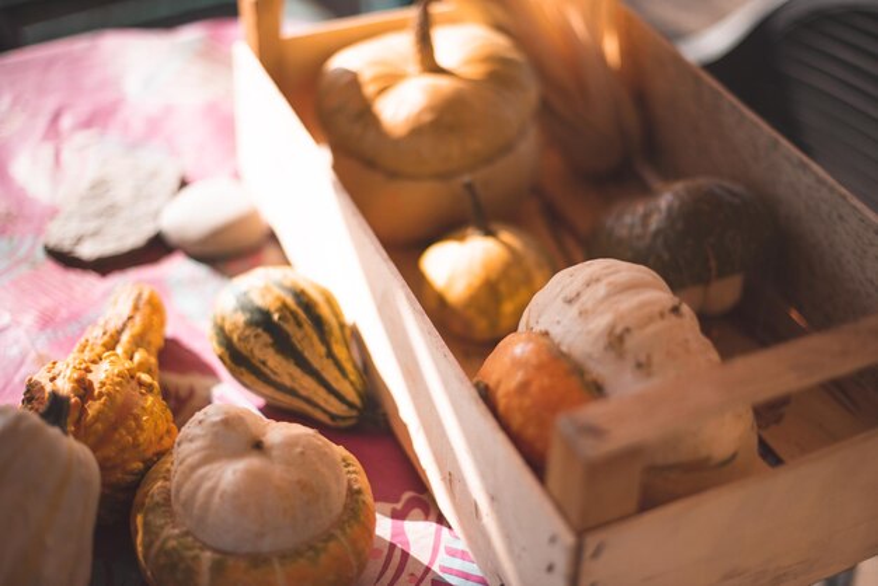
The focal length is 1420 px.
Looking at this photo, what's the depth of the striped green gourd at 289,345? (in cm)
It's 94.1 cm away.
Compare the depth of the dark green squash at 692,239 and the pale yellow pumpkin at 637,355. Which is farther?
The dark green squash is deeper.
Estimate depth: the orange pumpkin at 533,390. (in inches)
31.4 in or so.
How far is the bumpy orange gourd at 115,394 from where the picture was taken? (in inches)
Estimated at 34.1 in.
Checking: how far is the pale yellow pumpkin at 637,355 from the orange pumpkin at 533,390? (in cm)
Looks like 6.1 cm.
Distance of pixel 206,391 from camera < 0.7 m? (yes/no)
no
